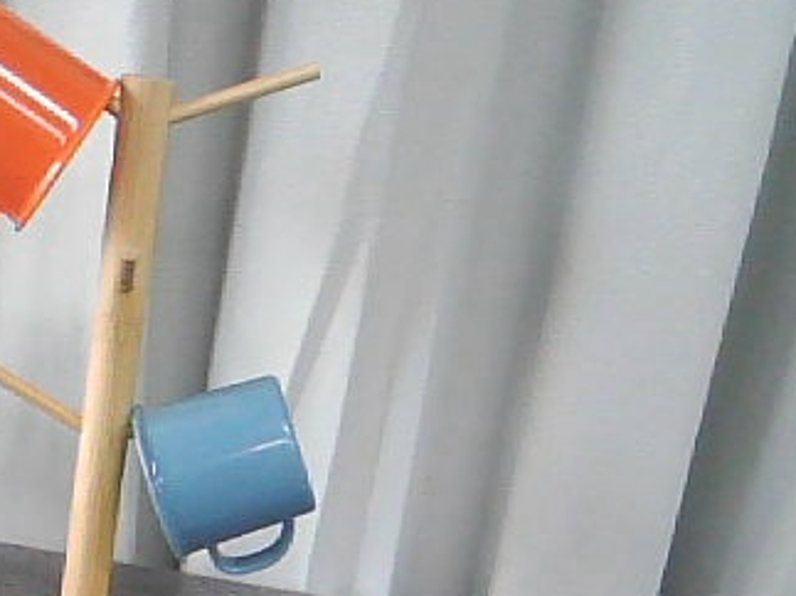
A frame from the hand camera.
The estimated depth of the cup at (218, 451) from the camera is 518mm.
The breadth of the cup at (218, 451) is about 68mm.
